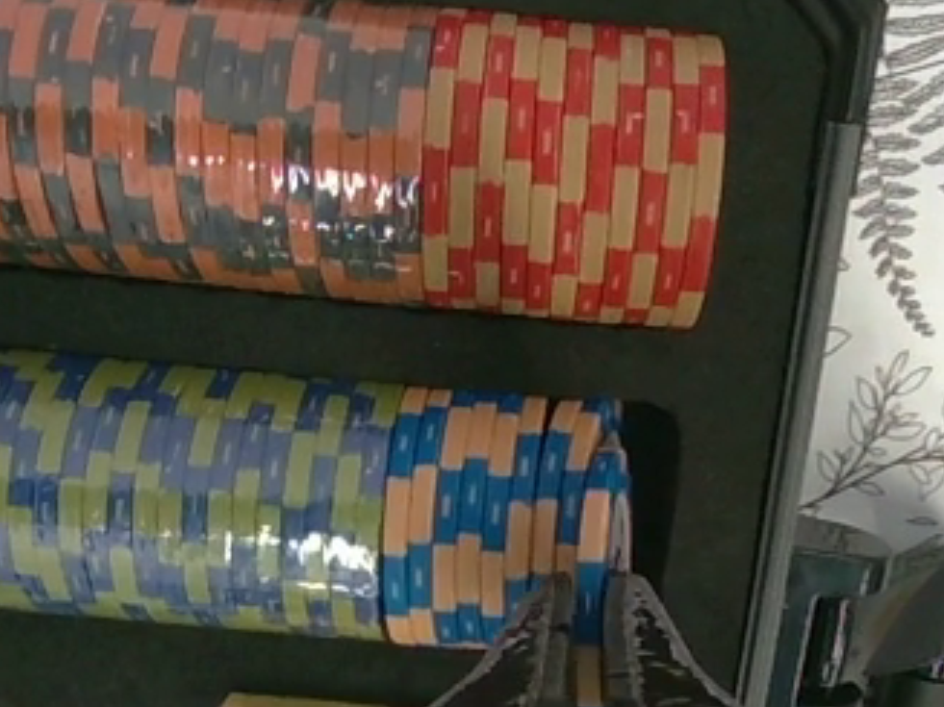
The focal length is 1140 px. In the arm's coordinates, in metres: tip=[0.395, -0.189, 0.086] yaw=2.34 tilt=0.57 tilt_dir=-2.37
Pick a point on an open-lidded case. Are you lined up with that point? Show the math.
Open-lidded case: at (82, 705)
Spot straight below the gripper: (591, 447)
Gap right in the picture ≈ -0.079 m
Gap up in the picture ≈ -0.026 m
Picture right, in the arm's axes = (cos(yaw), sin(yaw)) = (cos(2.34), sin(2.34)) = (-0.696, 0.718)
Picture up, in the arm's axes = (-sin(yaw), cos(yaw)) = (-0.718, -0.696)
Move = gap right · picture right + gap up · picture up = -0.079 · (-0.696, 0.718) + (-0.026) · (-0.718, -0.696) = (0.074, -0.039) m
Target = tip + move = (0.395, -0.189) + (0.074, -0.039) = (0.469, -0.228) m
Distance to move = √(0.074² + (-0.039)²) = 0.084 m
Lined up (within 0.02 m)? 0.084 ≥ 0.02, so no
